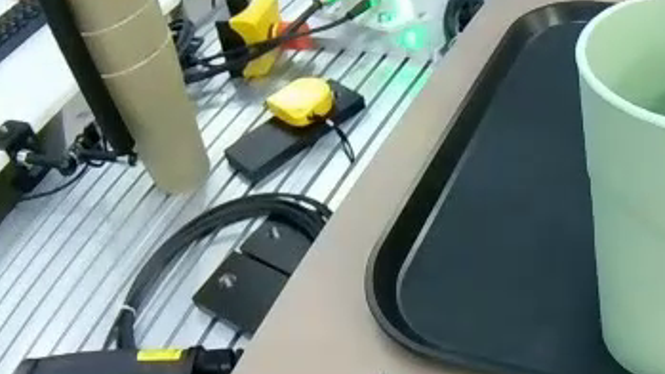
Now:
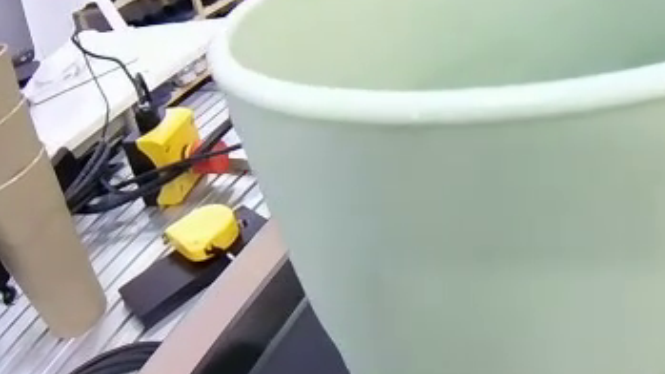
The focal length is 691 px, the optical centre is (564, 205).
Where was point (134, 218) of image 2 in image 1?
[220, 88]
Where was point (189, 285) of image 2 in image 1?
[292, 146]
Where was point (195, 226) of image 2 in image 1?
[294, 96]
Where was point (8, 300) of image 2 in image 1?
[132, 163]
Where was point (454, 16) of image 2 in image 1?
out of view
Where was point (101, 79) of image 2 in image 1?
out of view
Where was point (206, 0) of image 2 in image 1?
out of view
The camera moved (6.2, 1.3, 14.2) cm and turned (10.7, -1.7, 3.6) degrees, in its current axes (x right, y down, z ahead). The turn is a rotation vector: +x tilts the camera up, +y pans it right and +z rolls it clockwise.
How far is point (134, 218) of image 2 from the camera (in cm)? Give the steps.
In image 1: (220, 88)
Lens distortion: too large to triangulate
Depth by eye ≈ 63.3 cm
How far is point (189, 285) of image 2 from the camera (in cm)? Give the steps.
In image 1: (292, 146)
Lens distortion: too large to triangulate
Depth by eye ≈ 52.0 cm
